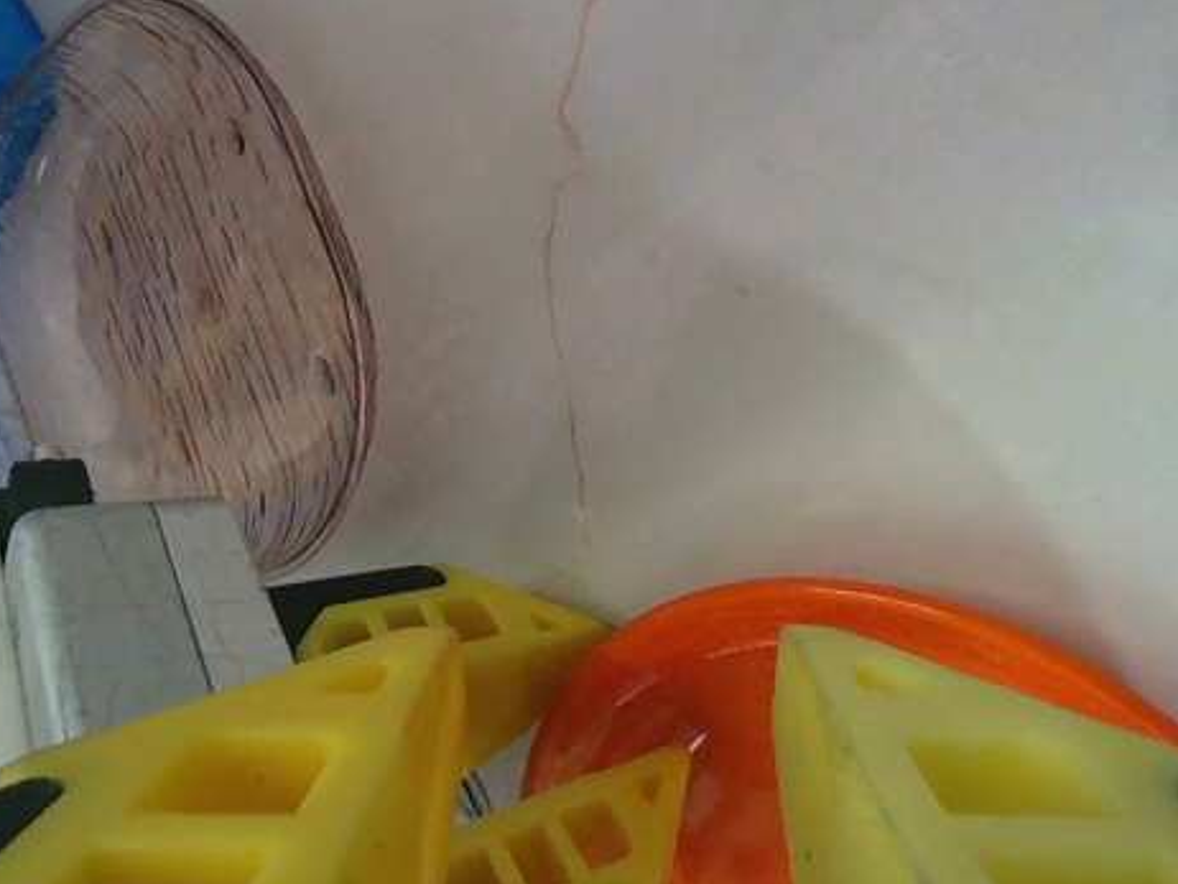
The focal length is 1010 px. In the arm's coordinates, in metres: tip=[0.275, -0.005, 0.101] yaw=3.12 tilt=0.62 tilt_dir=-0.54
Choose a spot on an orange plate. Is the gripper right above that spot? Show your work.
Orange plate: pixel (682, 676)
Spot straight below the gripper: (899, 441)
Error right in the image ≈ -0.033 m
Error up in the image ≈ -0.048 m
Image right, in the arm's axes = (cos(yaw), sin(yaw)) = (cos(3.12), sin(3.12)) = (-1.000, 0.022)
Image up, in the arm's axes = (-sin(yaw), cos(yaw)) = (-0.022, -1.000)
Move = error right · image right + error up · image up = -0.033 · (-1.000, 0.022) + (-0.048) · (-0.022, -1.000) = (0.034, 0.047) m
Target = tip + move = (0.275, -0.005) + (0.034, 0.047) = (0.309, 0.042) m
Length of the move = √(0.034² + 0.047²) = 0.058 m
Lined up (within 0.02 m)? 0.058 ≥ 0.02, so no
